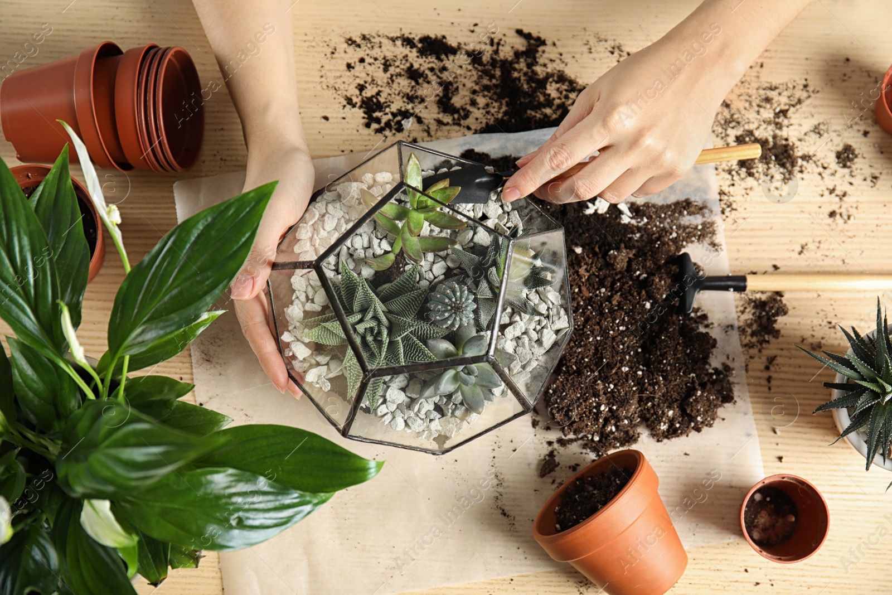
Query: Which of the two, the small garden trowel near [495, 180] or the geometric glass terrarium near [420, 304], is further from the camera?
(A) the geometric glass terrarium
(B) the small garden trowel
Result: (B)
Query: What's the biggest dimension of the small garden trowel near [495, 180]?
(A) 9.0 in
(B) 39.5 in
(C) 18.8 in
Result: (A)
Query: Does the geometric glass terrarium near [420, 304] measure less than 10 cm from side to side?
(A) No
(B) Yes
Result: (A)
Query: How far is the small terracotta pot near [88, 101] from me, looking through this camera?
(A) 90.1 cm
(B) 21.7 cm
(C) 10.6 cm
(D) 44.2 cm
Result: (D)
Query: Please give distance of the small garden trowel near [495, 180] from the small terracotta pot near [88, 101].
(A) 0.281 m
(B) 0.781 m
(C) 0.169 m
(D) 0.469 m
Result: (A)
